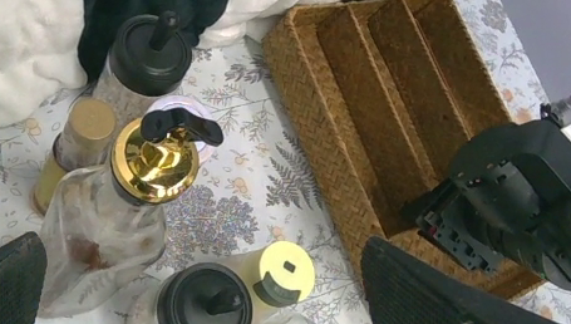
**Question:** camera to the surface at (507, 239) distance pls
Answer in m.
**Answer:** Roughly 0.418 m.

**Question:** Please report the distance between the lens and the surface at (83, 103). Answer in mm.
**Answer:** Roughly 317 mm.

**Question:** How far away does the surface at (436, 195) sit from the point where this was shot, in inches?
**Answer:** Roughly 20.8 in.

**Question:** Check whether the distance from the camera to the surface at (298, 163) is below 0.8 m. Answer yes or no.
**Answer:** Yes.

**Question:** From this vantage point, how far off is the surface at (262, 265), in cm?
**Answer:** Roughly 38.7 cm.

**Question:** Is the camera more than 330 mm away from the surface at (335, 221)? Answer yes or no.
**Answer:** Yes.

